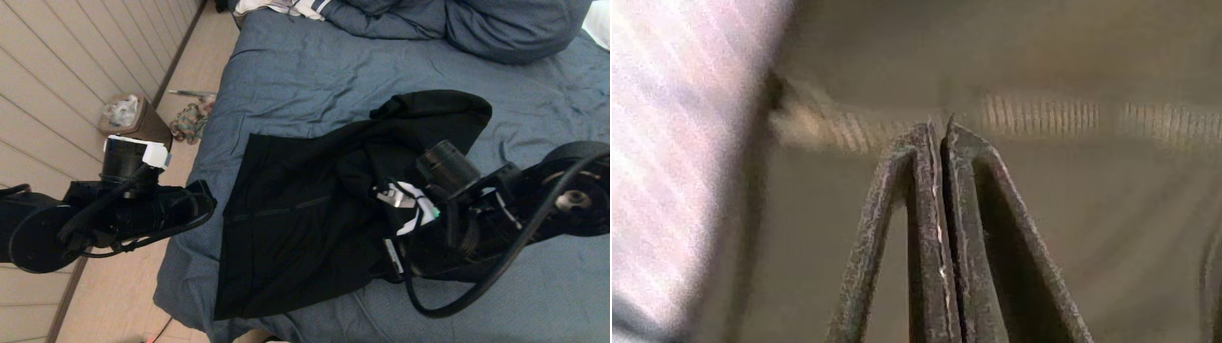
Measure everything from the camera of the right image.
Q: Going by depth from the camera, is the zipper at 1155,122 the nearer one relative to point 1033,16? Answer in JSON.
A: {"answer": false}
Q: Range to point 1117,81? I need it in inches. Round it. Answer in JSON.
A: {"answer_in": 10}
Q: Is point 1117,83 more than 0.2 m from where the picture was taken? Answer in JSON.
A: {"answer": true}
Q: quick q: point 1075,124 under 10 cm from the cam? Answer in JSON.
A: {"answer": false}
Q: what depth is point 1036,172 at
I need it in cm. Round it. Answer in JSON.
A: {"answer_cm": 25}
